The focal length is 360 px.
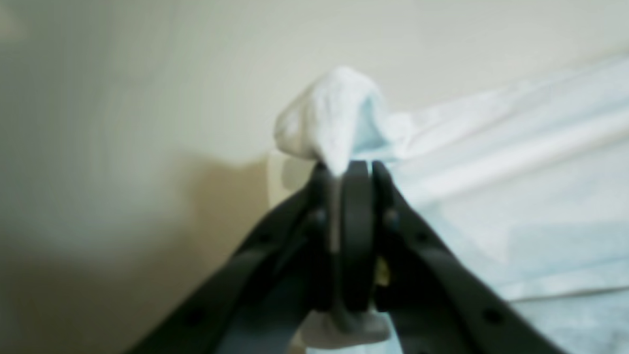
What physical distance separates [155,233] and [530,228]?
21.2 centimetres

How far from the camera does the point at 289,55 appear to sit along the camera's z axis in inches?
7.89

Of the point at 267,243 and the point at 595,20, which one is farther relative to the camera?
the point at 595,20

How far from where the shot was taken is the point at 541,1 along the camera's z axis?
0.159 meters

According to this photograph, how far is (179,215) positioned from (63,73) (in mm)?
125

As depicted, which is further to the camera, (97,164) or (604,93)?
(97,164)

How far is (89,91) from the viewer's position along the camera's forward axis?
24.6 cm

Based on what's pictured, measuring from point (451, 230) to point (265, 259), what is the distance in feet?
0.321

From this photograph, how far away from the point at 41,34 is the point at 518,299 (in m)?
0.327

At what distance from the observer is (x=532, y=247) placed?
0.460 feet

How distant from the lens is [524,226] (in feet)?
0.465

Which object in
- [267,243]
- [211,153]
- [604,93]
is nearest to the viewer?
[267,243]

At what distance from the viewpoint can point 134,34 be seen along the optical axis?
0.779 feet

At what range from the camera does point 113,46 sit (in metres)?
0.242

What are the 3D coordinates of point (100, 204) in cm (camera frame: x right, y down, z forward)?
(-13.6, 1.9, 24.0)

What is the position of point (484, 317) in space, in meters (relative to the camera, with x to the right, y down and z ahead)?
(0.031, 0.026, 0.060)

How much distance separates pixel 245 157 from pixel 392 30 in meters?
0.106

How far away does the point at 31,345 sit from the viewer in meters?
0.253

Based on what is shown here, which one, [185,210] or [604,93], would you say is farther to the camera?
[185,210]

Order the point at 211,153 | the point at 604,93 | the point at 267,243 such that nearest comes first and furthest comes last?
the point at 267,243 < the point at 604,93 < the point at 211,153

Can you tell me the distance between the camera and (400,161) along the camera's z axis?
0.152 meters

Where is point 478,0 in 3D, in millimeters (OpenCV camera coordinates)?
(79, -85, 170)

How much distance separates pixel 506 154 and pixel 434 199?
0.035m
